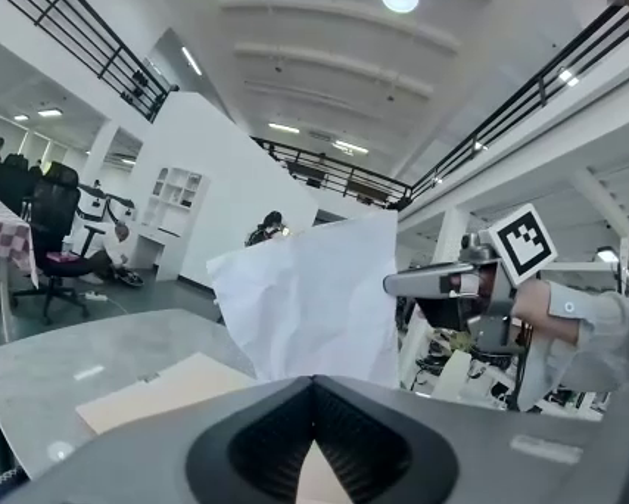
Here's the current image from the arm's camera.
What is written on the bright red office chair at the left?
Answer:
The office chair at the left is black rather than bright red, and no writing is discernible on it.
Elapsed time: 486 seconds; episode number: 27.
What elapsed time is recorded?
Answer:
486 seconds.
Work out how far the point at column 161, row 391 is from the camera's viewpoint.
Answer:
1.0 feet.
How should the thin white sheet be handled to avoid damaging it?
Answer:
It should be gripped gently near an edge and moved slowly so that it does not crease or tear.
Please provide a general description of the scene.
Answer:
The image shows a spacious, white-walled indoor workspace with black railings along an upper level and lights on the ceiling. In the foreground, a white sheet is raised above a table, while a hand-held device bearing a black-and-white square marker appears on the right. An office chair, a white shelving unit and people are visible in the background.
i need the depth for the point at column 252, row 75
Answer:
19.6 feet.
